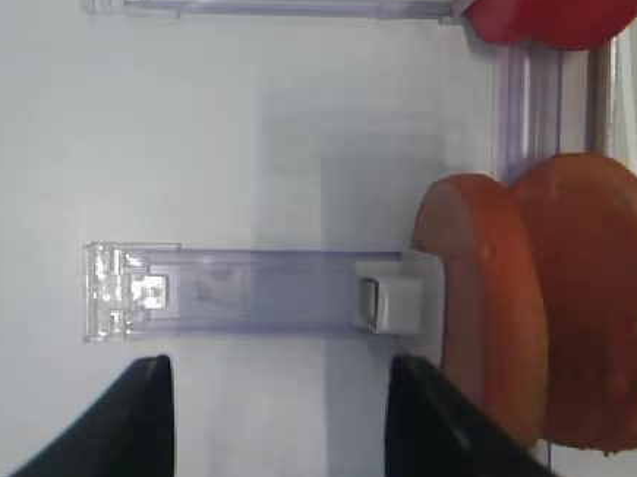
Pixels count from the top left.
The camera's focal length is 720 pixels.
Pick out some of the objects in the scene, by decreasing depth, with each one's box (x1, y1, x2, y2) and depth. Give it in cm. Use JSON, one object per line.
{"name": "clear plastic strip", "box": [493, 44, 564, 181], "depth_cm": 29.2}
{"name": "orange round object", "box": [413, 174, 548, 446], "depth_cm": 19.5}

